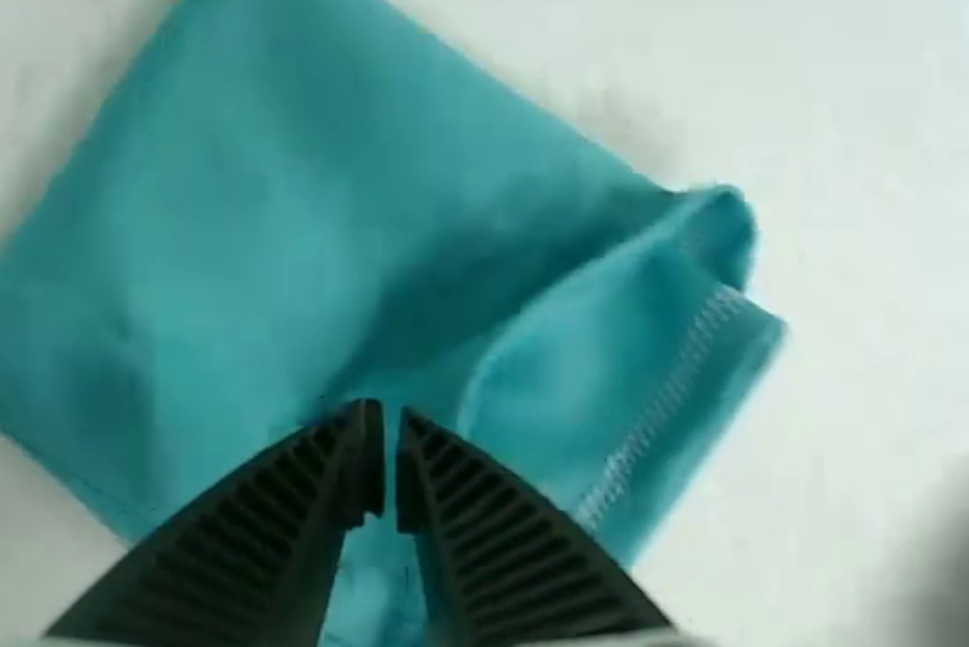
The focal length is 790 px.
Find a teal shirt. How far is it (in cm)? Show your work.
Pixel: (253, 244)
Opposite edges: (87, 130), (660, 521)
Span in pixels = sqrt((660 - 87)^2 + (521 - 130)^2) = 694 px
True span: about 17.9 cm
Depth = focal length * true span / span in pixels = 790 * 17.9 / 694 = 20.4 cm
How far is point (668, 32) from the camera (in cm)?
22.7
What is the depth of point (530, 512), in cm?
10.2
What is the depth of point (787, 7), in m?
0.231
